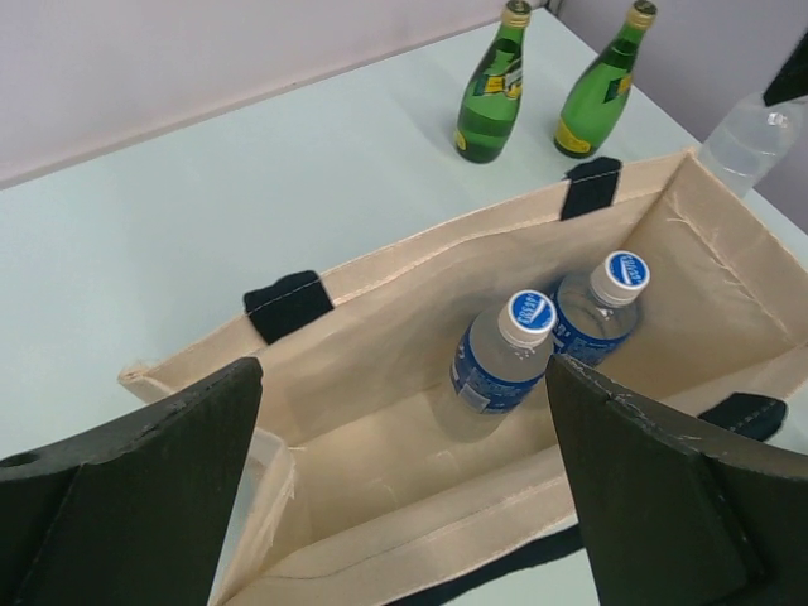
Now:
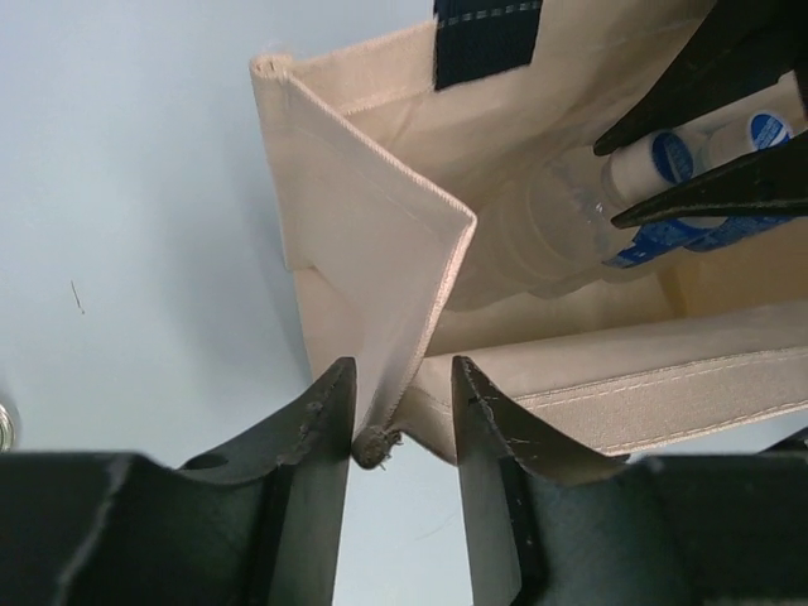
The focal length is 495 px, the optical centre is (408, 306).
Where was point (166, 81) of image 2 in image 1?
[125, 338]
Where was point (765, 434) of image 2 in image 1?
hidden
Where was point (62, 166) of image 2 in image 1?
[44, 428]
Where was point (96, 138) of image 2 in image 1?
[72, 398]
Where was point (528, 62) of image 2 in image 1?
[332, 308]
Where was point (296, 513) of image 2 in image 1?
on the gripper
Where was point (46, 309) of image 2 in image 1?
hidden
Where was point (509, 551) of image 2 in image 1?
on the gripper
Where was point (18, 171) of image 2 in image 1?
[8, 441]
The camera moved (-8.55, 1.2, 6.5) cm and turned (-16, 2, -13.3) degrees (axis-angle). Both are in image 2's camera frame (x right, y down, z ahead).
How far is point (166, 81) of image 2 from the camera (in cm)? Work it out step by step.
In image 1: (125, 338)
Lens distortion: small
Corrected for the turn = (125, 338) rotated by (16, -2, 13.3) degrees = (106, 125)
Disparity in x = 106 - 166 = -60 px
Pixels from centre = 106 - 408 = -302 px
Depth = (focal length * move right - pixels from centre * move ahead) / disparity = (495 * (-8.55) - (-302) * 6.5) / (-60) = (-4232.25 - (-1963)) / (-60) = -2269.25 / (-60) = 37.8 cm
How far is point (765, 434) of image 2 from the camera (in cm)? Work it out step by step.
In image 1: hidden, so can't triangulate
Estimated depth ≈ 43.8 cm
